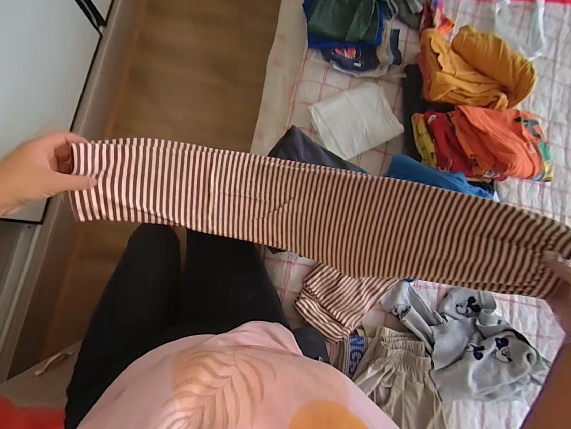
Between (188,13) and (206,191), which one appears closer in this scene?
(206,191)

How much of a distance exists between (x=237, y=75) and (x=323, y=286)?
3.337ft

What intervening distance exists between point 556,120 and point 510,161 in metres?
0.41

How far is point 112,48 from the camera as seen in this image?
0.98 m

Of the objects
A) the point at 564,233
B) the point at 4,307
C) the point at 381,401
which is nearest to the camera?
the point at 564,233

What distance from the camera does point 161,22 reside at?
1.21 metres

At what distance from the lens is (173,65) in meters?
1.20

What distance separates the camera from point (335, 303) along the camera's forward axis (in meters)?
0.58

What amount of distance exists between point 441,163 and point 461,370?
1.419 ft

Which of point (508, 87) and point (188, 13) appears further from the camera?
point (188, 13)

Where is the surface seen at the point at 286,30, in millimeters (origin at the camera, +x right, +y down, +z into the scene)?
(2, -482, 695)

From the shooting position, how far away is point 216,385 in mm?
196

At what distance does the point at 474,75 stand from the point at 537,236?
416 mm

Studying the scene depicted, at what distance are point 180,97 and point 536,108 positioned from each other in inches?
48.71

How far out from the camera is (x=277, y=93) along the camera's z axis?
2.181ft

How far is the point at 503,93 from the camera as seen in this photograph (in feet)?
1.88

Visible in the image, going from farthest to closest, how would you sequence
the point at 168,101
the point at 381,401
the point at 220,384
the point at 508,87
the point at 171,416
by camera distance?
the point at 168,101 → the point at 508,87 → the point at 381,401 → the point at 220,384 → the point at 171,416

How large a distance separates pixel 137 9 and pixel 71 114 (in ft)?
2.05

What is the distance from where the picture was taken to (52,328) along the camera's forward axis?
3.111 feet

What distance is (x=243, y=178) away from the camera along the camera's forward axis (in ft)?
1.52

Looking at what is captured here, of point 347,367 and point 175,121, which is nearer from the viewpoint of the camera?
point 347,367

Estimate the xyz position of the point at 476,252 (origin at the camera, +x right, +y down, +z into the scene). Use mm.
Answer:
(297, 60, 413)

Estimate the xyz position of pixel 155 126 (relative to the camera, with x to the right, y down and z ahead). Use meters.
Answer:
(-0.560, -0.379, 1.138)
